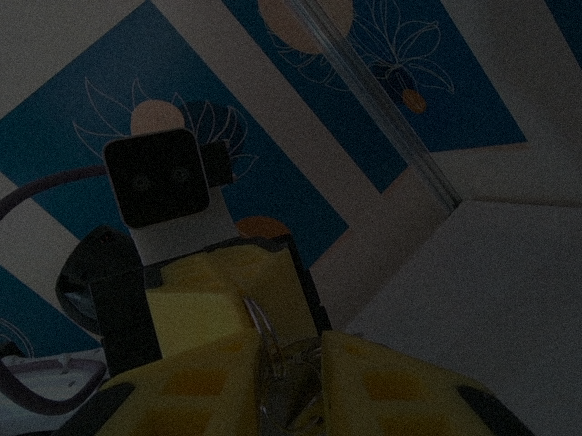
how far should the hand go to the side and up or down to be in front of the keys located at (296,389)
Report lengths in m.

right: 0.001 metres, down: 0.016 metres

